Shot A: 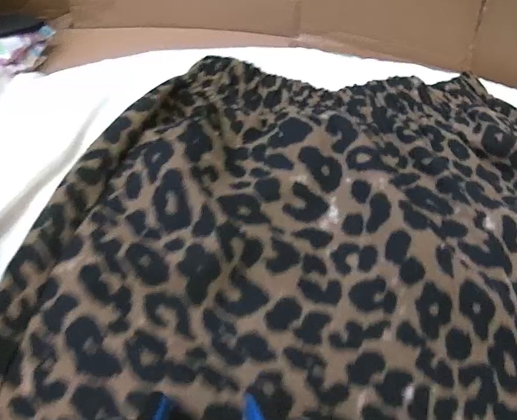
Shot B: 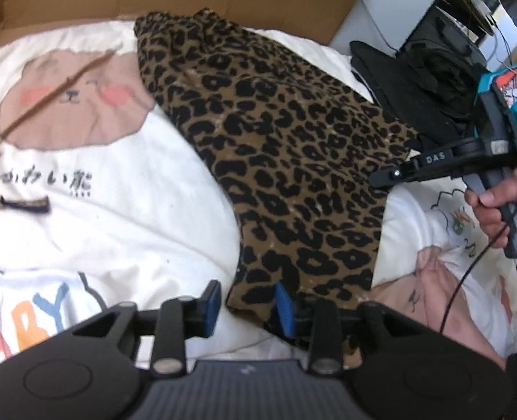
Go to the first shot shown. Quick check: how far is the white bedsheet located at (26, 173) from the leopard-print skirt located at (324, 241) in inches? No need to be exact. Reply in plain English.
8 in
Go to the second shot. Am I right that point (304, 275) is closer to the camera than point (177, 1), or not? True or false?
true
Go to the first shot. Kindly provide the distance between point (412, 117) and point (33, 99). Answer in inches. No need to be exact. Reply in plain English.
Around 12 in, point to point.
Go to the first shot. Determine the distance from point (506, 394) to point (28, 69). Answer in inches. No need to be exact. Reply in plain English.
Just about 20 in.
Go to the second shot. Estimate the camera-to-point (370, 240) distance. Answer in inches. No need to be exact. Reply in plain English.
The depth is 9 in.
